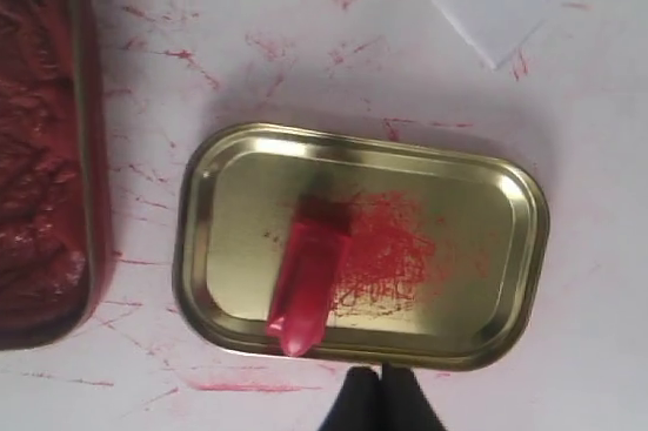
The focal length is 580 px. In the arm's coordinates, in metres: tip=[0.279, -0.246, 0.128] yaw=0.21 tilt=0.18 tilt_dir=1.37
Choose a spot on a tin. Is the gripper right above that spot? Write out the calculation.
Tin: pixel (436, 284)
Where the gripper would land: (354, 283)
Error right in the image ≈ 0.032 m
Error up in the image ≈ -0.002 m
Image right, in the arm's axes = (cos(yaw), sin(yaw)) = (cos(0.21), sin(0.21)) = (0.978, 0.208)
Image up, in the arm's axes = (-sin(yaw), cos(yaw)) = (-0.208, 0.978)
Move = error right · image right + error up · image up = 0.032 · (0.978, 0.208) + (-0.002) · (-0.208, 0.978) = (0.032, 0.005) m
Target = tip + move = (0.279, -0.246) + (0.032, 0.005) = (0.311, -0.241) m
Length of the move = √(0.032² + 0.005²) = 0.032 m
Lined up (within 0.02 m)? 0.032 ≥ 0.02, so no
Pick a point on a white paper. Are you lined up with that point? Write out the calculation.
White paper: pixel (494, 26)
Where the gripper would land: (354, 283)
Error right in the image ≈ 0.051 m
Error up in the image ≈ 0.095 m
Image right, in the arm's axes = (cos(yaw), sin(yaw)) = (cos(0.21), sin(0.21)) = (0.978, 0.208)
Image up, in the arm's axes = (-sin(yaw), cos(yaw)) = (-0.208, 0.978)
Move = error right · image right + error up · image up = 0.051 · (0.978, 0.208) + 0.095 · (-0.208, 0.978) = (0.030, 0.104) m
Target = tip + move = (0.279, -0.246) + (0.030, 0.104) = (0.309, -0.142) m
Length of the move = √(0.030² + 0.104²) = 0.108 m
Lined up (within 0.02 m)? 0.108 ≥ 0.02, so no
